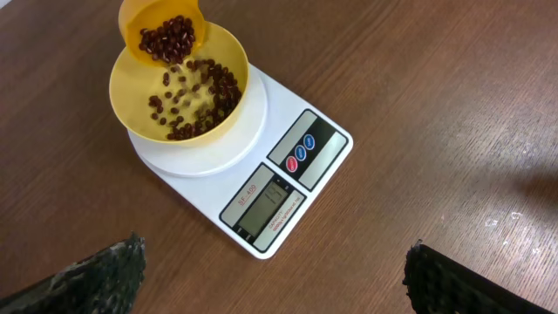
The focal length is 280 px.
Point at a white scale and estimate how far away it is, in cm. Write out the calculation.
Pixel: (343, 142)
Opposite edges: (192, 203), (287, 90)
Span in the image = sqrt((287 - 192)**2 + (203 - 90)**2) = 148 px
Physical span ~ 15.0 cm
Depth = focal length * physical span / span in the image = 280 * 15.0 / 148 = 28.4 cm
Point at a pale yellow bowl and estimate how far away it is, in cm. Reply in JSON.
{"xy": [122, 96], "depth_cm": 24.6}
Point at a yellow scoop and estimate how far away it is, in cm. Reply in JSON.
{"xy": [166, 25], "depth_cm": 22.0}
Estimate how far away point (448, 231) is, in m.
0.277
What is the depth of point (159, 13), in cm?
21.3
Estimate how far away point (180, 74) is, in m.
0.285
